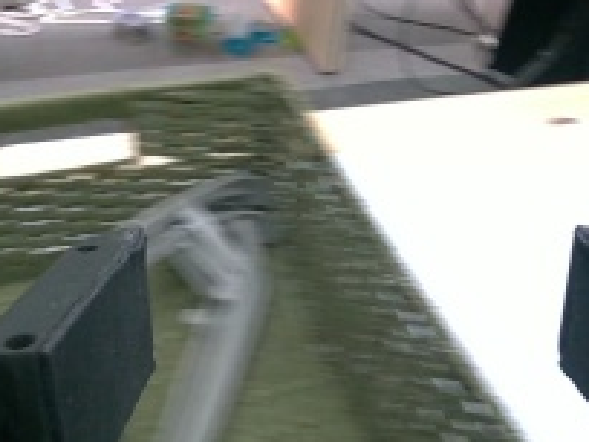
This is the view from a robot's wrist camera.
For this image, determine the depth of the point at (x=388, y=408). Give it in millimetres. Number only.
290
For this image, determine the depth of the point at (x=526, y=102). Give it in millimetres. Number only.
647
For this image, determine the depth of the point at (x=108, y=417). Give it in millimetres. Number only.
82
For this image, determine the depth of the point at (x=451, y=30). Give it in millimetres. Number only.
2138
For this image, determine the depth of the point at (x=142, y=7). Give it in millimetres. Number only.
2132
For this image, determine the depth of the point at (x=70, y=10). Give it in millimetres. Number only.
2123
